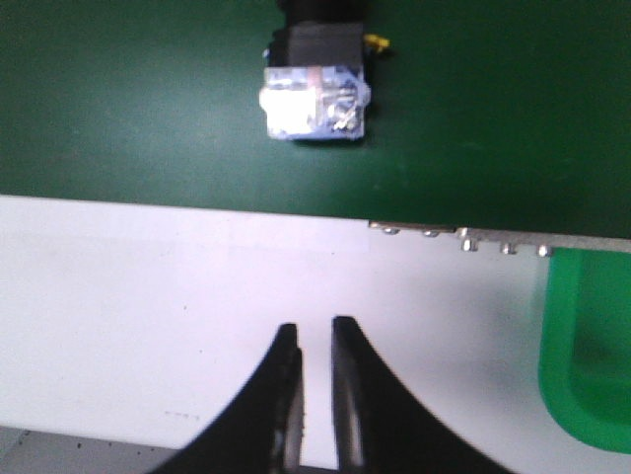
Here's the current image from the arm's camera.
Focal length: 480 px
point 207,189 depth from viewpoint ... 0.197m
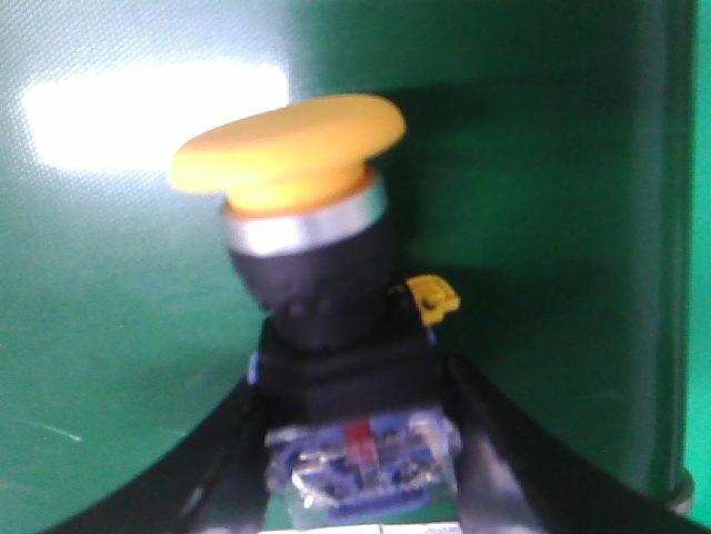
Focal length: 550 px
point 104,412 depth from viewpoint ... 0.137m
